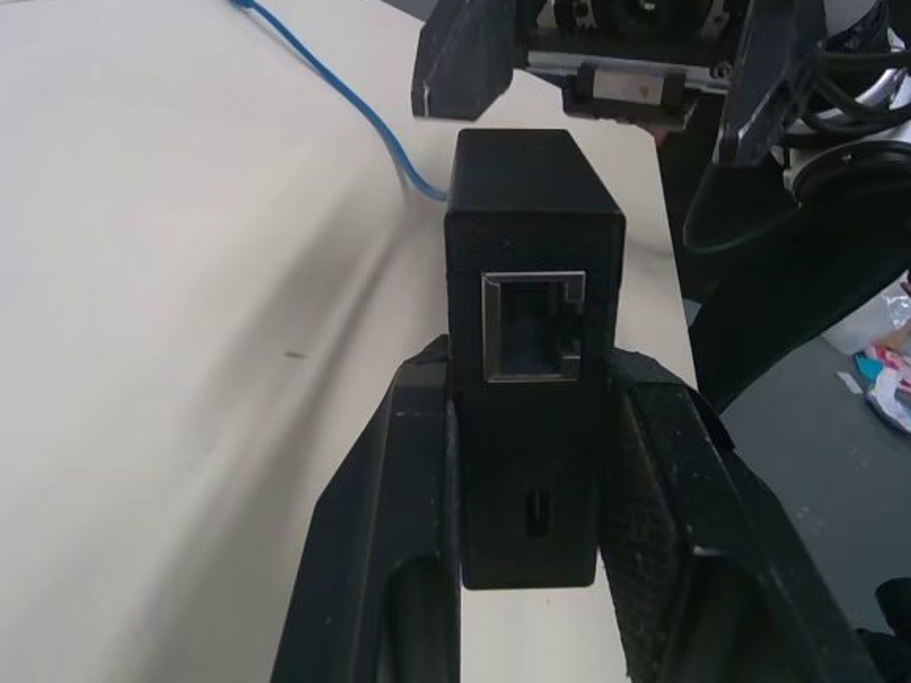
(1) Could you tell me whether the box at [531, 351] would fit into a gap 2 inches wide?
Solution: yes
